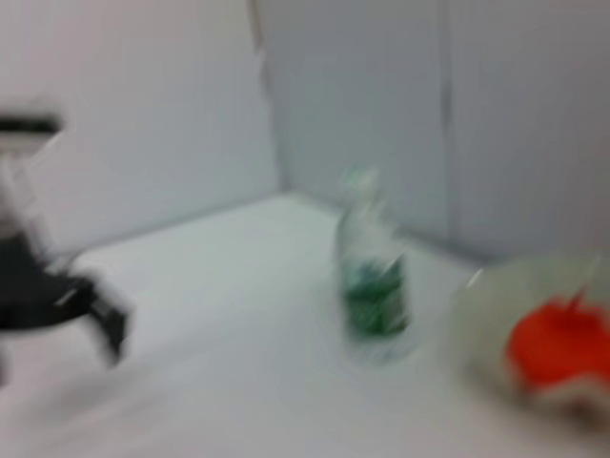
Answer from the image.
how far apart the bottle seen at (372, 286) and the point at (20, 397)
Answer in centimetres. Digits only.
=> 34.3
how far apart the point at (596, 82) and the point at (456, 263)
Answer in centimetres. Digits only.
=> 25.5
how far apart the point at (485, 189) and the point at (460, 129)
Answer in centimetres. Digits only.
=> 7.3
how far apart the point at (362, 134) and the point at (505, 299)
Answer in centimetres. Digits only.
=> 34.6
